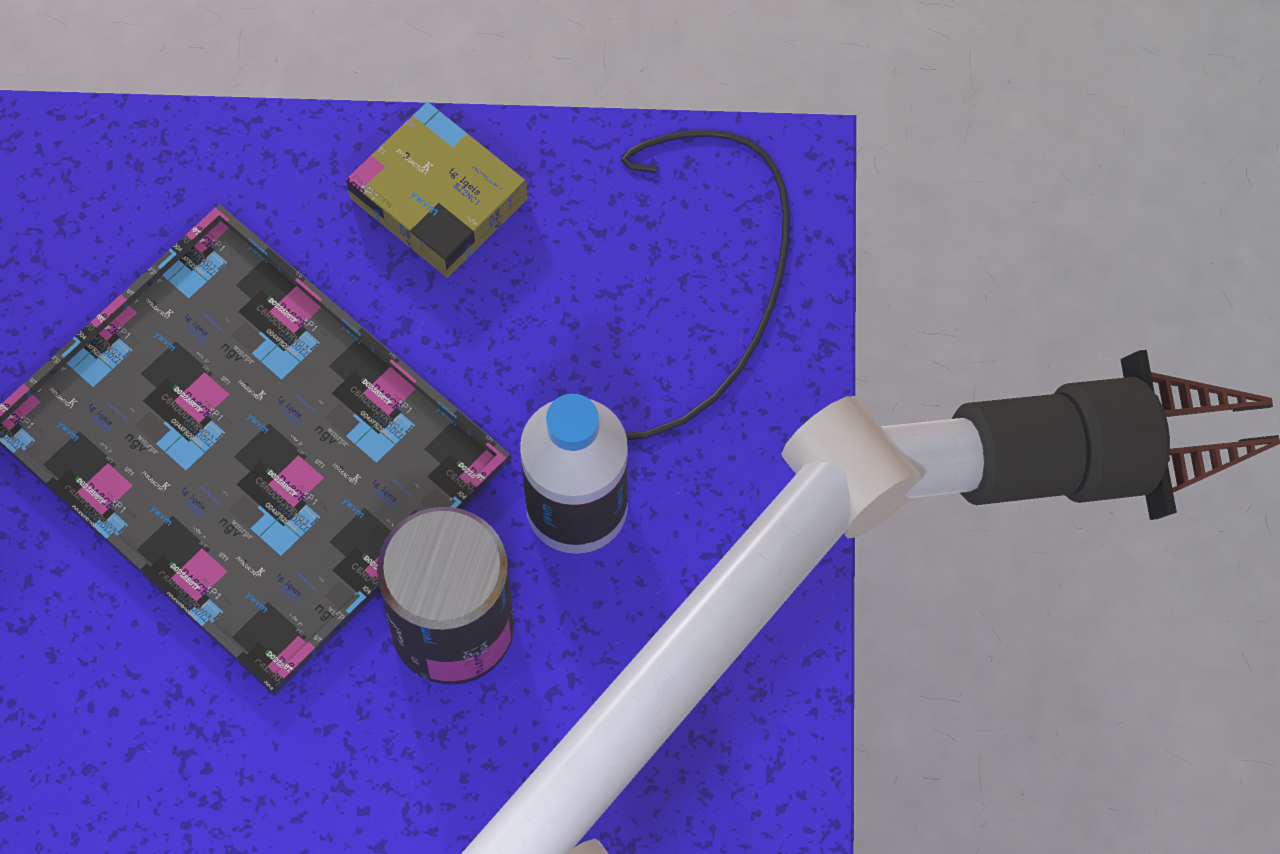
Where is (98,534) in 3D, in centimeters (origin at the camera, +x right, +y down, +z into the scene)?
(-33.0, 6.5, 176.0)

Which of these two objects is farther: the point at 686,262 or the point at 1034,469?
the point at 686,262

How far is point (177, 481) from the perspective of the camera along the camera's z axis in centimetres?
177.2

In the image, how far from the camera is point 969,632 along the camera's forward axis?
8.713 ft

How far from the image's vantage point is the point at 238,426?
178.6cm

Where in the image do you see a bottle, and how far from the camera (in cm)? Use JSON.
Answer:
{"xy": [575, 474], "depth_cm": 166.1}

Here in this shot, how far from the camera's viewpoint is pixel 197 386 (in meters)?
1.80

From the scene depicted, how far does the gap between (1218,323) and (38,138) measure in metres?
1.31

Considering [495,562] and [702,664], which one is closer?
[702,664]

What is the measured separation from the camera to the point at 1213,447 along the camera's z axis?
1.65 meters

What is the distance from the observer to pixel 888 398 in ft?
9.01

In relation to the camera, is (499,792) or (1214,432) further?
(1214,432)

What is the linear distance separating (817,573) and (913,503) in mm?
964

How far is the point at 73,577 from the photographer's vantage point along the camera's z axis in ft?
5.74

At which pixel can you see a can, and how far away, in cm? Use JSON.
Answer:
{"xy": [446, 595], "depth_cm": 163.0}

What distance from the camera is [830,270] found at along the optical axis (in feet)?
6.01

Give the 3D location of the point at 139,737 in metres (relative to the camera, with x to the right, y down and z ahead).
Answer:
(-0.296, 0.184, 1.712)

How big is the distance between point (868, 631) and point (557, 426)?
106.4cm

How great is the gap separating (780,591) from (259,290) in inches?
18.41
